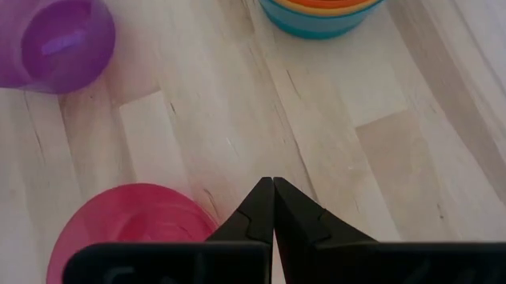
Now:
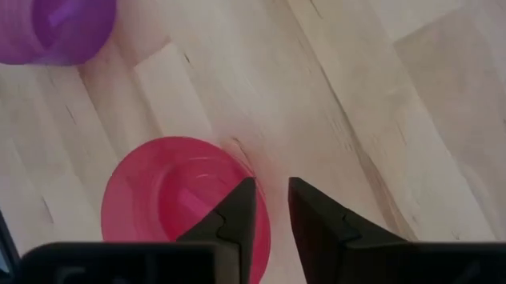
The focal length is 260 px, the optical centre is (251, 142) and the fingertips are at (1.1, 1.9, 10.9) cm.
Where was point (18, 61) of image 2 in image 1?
[1, 84]
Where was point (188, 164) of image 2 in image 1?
[154, 211]
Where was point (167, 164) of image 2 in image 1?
[133, 209]
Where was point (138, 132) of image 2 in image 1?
[110, 176]
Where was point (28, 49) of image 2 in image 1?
[11, 73]
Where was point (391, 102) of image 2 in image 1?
[351, 176]
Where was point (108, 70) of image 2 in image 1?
[91, 105]
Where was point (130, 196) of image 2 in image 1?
[87, 241]
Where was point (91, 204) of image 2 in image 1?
[38, 253]
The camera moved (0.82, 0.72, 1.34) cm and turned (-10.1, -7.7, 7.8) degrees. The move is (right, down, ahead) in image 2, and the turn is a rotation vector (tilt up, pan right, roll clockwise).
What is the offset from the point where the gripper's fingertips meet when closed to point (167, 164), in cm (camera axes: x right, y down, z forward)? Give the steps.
Match in image 1: (133, 209)
Lens distortion: small
Without the rotation = (133, 209) rotated by (10.1, 7.7, -7.8) degrees = (182, 172)
Parallax in x = 182 - 167 = 15 px
Pixels from centre = 182 - 251 = -69 px
Depth = (focal length · move right - pixels from centre · move ahead) / parallax = (260 · 0.82 - (-69) · 1.34) / 15 = (213.2 - (-92.46)) / 15 = 305.66 / 15 = 20.4 cm
Right of the camera = (x - centre x) · depth / focal length = (167 - 251) · 20.4 / 260 = -6.6 cm
Down from the camera = (y - centre y) · depth / focal length = (164 - 142) · 20.4 / 260 = 1.7 cm
From the fingertips = (right, down, depth) - fingertips = (-6.6, 1.7, 20.4) - (1.1, 1.9, 10.9) = (-7.7, -0.2, 9.5) cm
Between the fingers? no
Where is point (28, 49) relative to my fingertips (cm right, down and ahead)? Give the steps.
Match in image 1: (11, 73)
Lens distortion: small
Without the rotation = (11, 73) rotated by (10.1, 7.7, -7.8) degrees = (50, 62)
Parallax in x = 50 - 28 = 22 px
Pixels from centre = 50 - 251 = -201 px
Depth = (focal length · move right - pixels from centre · move ahead) / parallax = (260 · 0.82 - (-201) · 1.34) / 22 = (213.2 - (-269.34)) / 22 = 482.54 / 22 = 21.9 cm
Right of the camera ≈ -19.1 cm
Down from the camera ≈ -7.9 cm
From the fingertips = (right, down, depth) - fingertips = (-19.1, -7.9, 21.9) - (1.1, 1.9, 10.9) = (-20.2, -9.8, 11.0) cm
Between the fingers? no
